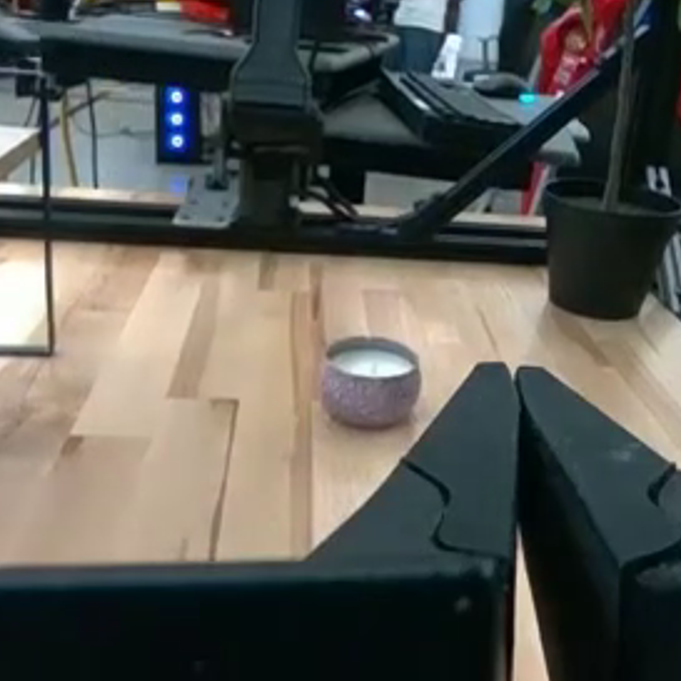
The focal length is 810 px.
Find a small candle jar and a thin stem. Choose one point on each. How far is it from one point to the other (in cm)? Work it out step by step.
Small candle jar: pixel (370, 367), depth ≈ 57.2 cm
Thin stem: pixel (624, 98), depth ≈ 77.2 cm
Difference in the image plane ≈ 32.2 cm
Depth difference = 77.2 - 57.2 = 20.0 cm
Distance = √(difference in the image plane² + depth difference²) = √(32.2² + 20.0²) = 37.9 cm
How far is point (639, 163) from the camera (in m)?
0.889
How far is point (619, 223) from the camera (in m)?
0.801
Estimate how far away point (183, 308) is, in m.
0.736
